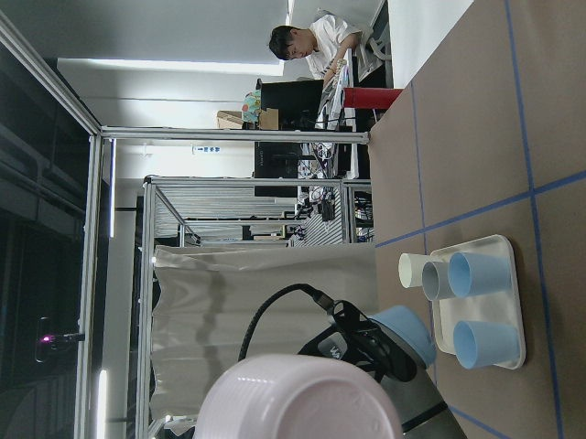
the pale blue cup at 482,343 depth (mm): 656
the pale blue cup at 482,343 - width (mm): 65
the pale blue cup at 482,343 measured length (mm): 99
